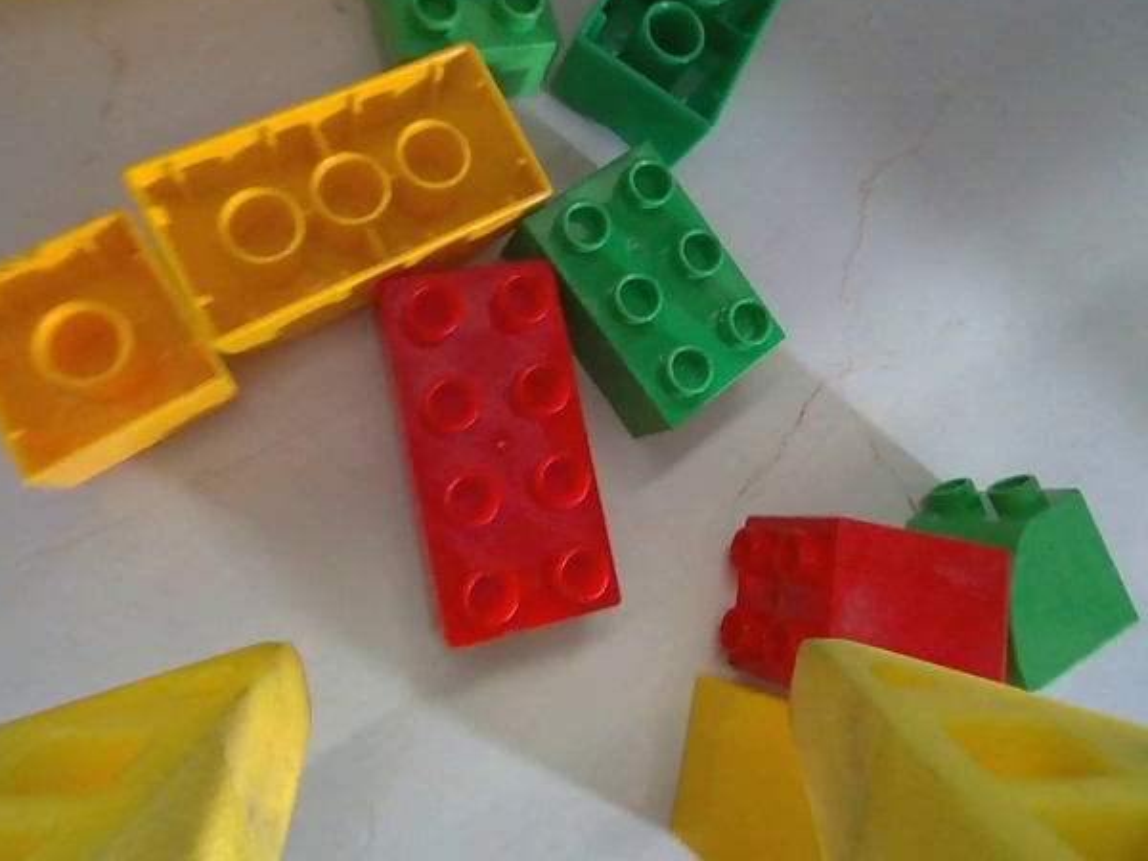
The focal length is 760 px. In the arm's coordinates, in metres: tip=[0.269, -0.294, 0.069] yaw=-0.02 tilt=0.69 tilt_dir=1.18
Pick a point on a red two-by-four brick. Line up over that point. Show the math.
Red two-by-four brick: at (490, 410)
Going straight down, the gripper lands at: (495, 648)
Offset right in the picture ≈ -0.002 m
Offset up in the picture ≈ 0.039 m
Picture right, in the arm's axes = (cos(yaw), sin(yaw)) = (cos(-0.02), sin(-0.02)) = (1.000, -0.020)
Picture up, in the arm's axes = (-sin(yaw), cos(yaw)) = (0.020, 1.000)
Move = offset right × picture right + offset up × picture up = -0.002 × (1.000, -0.020) + 0.039 × (0.020, 1.000) = (-0.001, 0.039) m
Goal = tip + move = (0.269, -0.294) + (-0.001, 0.039) = (0.268, -0.255) m
Length of the move = √((-0.001)² + 0.039²) = 0.039 m
Lined up already (within 0.02 m)? 0.039 ≥ 0.02, so no
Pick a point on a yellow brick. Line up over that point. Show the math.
Yellow brick: at (79, 353)
Going straight down, the gripper lands at: (495, 648)
Offset right in the picture ≈ -0.065 m
Offset up in the picture ≈ 0.047 m
Picture right, in the arm's axes = (cos(yaw), sin(yaw)) = (cos(-0.02), sin(-0.02)) = (1.000, -0.020)
Picture up, in the arm's axes = (-sin(yaw), cos(yaw)) = (0.020, 1.000)
Move = offset right × picture right + offset up × picture up = -0.065 × (1.000, -0.020) + 0.047 × (0.020, 1.000) = (-0.064, 0.048) m
Goal = tip + move = (0.269, -0.294) + (-0.064, 0.048) = (0.205, -0.246) m
Length of the move = √((-0.064)² + 0.048²) = 0.080 m
Lined up already (within 0.02 m)? 0.080 ≥ 0.02, so no
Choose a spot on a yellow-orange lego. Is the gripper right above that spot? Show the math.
Yellow-orange lego: at (402, 171)
Going straight down, the gripper lands at: (495, 648)
Offset right in the picture ≈ -0.018 m
Offset up in the picture ≈ 0.080 m
Picture right, in the arm's axes = (cos(yaw), sin(yaw)) = (cos(-0.02), sin(-0.02)) = (1.000, -0.020)
Picture up, in the arm's axes = (-sin(yaw), cos(yaw)) = (0.020, 1.000)
Move = offset right × picture right + offset up × picture up = -0.018 × (1.000, -0.020) + 0.080 × (0.020, 1.000) = (-0.016, 0.080) m
Goal = tip + move = (0.269, -0.294) + (-0.016, 0.080) = (0.253, -0.214) m
Length of the move = √((-0.016)² + 0.080²) = 0.082 m
Lined up (within 0.02 m)? 0.082 ≥ 0.02, so no
